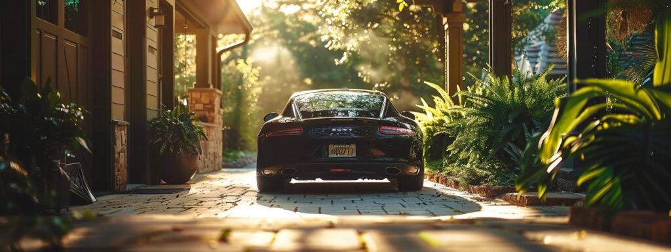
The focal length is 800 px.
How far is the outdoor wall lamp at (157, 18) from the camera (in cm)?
1203.9
